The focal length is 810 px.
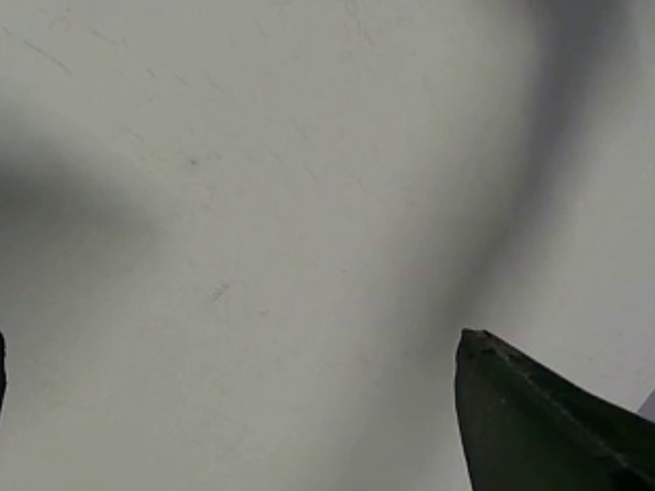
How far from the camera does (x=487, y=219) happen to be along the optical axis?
33.7 centimetres

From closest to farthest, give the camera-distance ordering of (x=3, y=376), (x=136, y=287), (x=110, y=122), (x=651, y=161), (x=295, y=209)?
1. (x=3, y=376)
2. (x=110, y=122)
3. (x=136, y=287)
4. (x=295, y=209)
5. (x=651, y=161)

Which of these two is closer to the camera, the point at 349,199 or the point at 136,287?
the point at 136,287

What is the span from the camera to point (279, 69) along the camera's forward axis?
0.206 m

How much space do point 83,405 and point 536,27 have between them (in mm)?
195

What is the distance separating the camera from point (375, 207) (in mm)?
272

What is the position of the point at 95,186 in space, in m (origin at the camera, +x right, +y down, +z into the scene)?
(-0.054, -0.014, 0.183)

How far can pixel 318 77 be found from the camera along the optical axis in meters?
0.219

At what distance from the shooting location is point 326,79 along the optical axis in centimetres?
22.1

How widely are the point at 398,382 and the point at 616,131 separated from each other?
153 mm

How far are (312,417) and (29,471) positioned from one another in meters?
0.128

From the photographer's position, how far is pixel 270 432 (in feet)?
0.991

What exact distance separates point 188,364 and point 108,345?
36 millimetres

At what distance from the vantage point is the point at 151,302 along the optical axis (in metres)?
0.217

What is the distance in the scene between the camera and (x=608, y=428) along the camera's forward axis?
0.097 metres

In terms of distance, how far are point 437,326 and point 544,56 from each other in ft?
0.403

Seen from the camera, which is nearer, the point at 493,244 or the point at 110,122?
the point at 110,122

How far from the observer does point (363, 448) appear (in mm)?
372

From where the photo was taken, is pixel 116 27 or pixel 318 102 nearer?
pixel 116 27

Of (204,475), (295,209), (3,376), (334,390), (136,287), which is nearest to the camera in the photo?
(3,376)

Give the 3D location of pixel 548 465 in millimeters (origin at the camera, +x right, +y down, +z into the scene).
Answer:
(27, 27, 103)

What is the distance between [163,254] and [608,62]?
21.8 centimetres

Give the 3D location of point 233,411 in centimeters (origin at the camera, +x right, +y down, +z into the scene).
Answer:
(-3.2, 5.7, 27.6)
